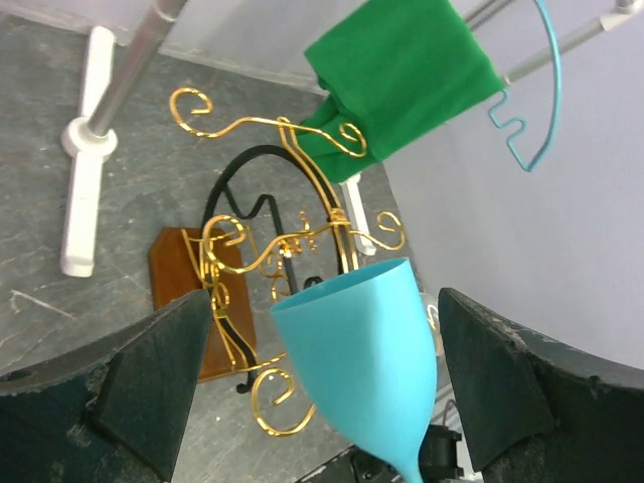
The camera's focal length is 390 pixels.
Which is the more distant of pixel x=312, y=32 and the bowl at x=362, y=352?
Probably pixel x=312, y=32.
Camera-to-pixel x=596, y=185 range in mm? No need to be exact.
Its depth is about 709 millimeters.
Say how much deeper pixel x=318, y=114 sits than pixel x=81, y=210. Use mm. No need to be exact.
About 163 millimeters further away.
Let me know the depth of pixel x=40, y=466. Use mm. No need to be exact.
I'd estimate 65 millimeters.
